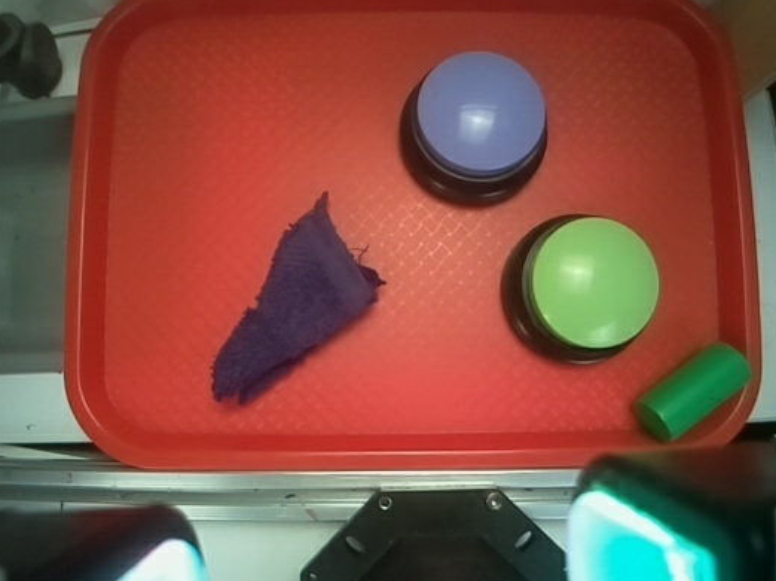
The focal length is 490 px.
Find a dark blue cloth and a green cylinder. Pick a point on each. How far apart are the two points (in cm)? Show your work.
Dark blue cloth: pixel (293, 303), depth ≈ 28.5 cm
Green cylinder: pixel (694, 390), depth ≈ 27.5 cm
Difference in the image plane ≈ 23.7 cm
Depth difference = 28.5 − 27.5 = 1.0 cm
Total distance = √(difference in the image plane² + depth difference²) = √(23.7² + 1.0²) = 23.7 cm
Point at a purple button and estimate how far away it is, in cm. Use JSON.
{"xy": [477, 119], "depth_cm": 26.4}
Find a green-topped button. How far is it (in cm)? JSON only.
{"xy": [586, 286], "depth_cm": 26.0}
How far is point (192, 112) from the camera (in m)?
0.30
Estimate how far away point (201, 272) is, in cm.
29.3
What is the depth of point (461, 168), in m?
0.27
